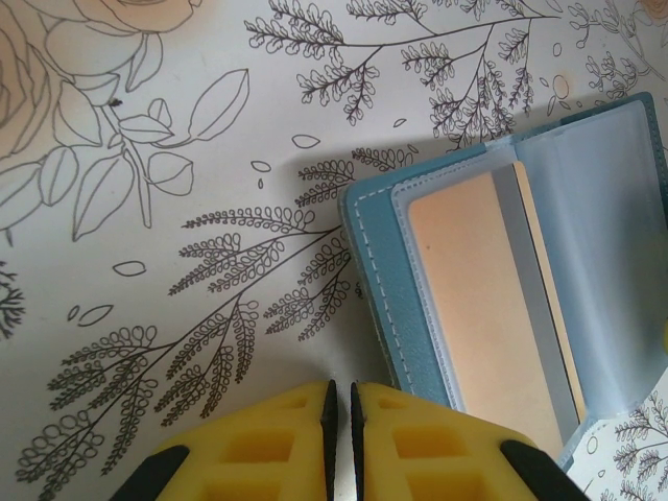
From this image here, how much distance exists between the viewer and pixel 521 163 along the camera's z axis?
12.2cm

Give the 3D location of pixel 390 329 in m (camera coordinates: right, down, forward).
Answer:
(0.012, 0.017, 0.089)

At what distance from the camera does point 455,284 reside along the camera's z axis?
0.098m

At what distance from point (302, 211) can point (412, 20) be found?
0.220ft

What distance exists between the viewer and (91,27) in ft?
0.253

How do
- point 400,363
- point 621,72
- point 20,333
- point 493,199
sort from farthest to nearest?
point 621,72, point 493,199, point 400,363, point 20,333

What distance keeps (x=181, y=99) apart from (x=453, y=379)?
8.8 cm

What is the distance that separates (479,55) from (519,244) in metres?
0.061

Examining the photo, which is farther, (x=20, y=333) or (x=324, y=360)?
(x=324, y=360)

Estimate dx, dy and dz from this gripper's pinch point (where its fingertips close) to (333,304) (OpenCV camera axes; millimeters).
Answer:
(-3, -22, 4)

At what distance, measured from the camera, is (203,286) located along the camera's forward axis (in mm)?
84

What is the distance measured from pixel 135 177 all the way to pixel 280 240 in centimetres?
3.2

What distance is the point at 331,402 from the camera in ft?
0.270

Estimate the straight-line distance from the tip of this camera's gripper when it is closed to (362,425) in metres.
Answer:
0.019

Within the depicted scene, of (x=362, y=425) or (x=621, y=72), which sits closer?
(x=362, y=425)

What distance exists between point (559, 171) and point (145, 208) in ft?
0.392

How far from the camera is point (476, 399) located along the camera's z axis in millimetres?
102

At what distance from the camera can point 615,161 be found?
0.146 meters

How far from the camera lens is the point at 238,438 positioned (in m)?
0.071

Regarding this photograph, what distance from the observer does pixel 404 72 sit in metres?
0.113

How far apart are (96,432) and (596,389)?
0.470 ft

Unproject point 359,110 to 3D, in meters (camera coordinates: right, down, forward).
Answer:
(0.006, -0.036, 0.105)

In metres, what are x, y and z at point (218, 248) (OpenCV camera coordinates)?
(-0.025, 0.000, 0.086)

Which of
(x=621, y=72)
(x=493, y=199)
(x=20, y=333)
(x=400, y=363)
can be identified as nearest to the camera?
(x=20, y=333)

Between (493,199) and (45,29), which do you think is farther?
(493,199)

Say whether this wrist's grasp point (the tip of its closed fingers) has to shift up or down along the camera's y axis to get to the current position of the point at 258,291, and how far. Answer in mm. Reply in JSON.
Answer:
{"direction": "up", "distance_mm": 25}

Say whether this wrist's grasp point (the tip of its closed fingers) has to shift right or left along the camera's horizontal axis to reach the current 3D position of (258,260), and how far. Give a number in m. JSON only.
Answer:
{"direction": "left", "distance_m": 0.019}
